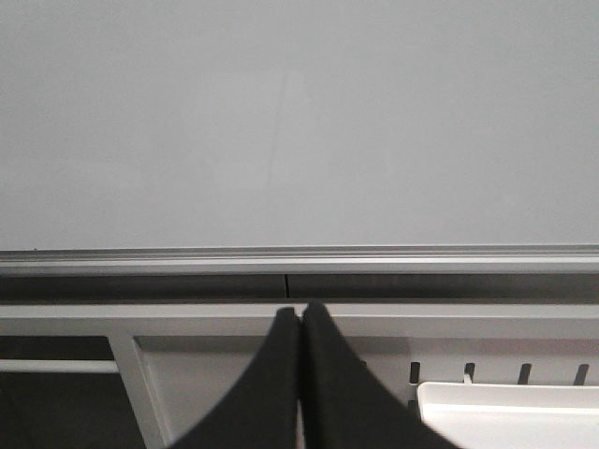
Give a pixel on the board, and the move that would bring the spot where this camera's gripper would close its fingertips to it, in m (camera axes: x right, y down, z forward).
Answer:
[299, 112], offset (-0.003, -0.090, 0.145)

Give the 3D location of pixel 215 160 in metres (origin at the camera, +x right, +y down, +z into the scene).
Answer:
(-0.053, -0.033, 0.278)

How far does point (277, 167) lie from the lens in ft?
0.912

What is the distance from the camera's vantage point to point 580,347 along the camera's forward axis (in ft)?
1.112

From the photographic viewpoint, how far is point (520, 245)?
29.2cm

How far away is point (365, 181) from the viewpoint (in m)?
0.278

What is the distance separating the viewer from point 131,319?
0.339m

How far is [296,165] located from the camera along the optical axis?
0.276 meters

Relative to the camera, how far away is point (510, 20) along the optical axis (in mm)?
233

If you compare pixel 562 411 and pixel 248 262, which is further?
pixel 562 411

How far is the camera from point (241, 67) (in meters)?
0.253

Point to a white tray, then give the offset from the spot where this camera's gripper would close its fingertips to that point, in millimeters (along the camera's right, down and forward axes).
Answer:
(510, 412), offset (155, 117, 230)

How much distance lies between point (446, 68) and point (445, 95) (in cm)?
1.4

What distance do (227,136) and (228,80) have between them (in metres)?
0.032

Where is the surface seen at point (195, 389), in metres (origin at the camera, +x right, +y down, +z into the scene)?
(-0.091, 0.147, 0.387)

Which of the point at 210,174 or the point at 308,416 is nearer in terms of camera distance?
the point at 308,416

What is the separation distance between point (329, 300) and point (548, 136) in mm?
177

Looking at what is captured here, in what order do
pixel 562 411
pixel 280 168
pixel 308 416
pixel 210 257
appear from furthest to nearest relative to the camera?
pixel 562 411 → pixel 210 257 → pixel 280 168 → pixel 308 416

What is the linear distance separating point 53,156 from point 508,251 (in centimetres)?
29.2
